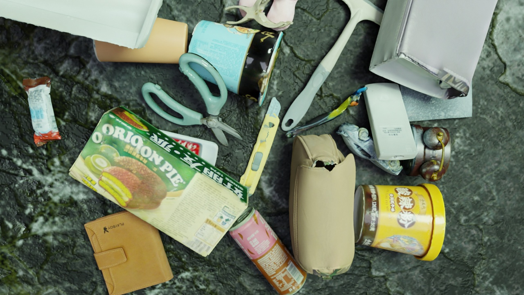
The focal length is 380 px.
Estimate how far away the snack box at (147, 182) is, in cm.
56.5
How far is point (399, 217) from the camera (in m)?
0.53
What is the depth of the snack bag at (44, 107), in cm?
57.3
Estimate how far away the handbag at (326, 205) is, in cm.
55.7
